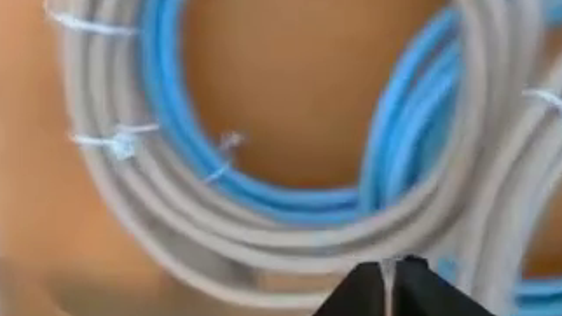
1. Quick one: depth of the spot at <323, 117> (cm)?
It's 21.0 cm away.
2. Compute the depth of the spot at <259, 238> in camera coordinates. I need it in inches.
Roughly 7.0 in.
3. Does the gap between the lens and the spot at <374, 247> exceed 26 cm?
no
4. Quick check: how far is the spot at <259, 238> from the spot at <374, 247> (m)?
0.036 m
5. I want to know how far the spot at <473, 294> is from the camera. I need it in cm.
It's roughly 14.6 cm from the lens.
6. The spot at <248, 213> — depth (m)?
0.185 m or so.
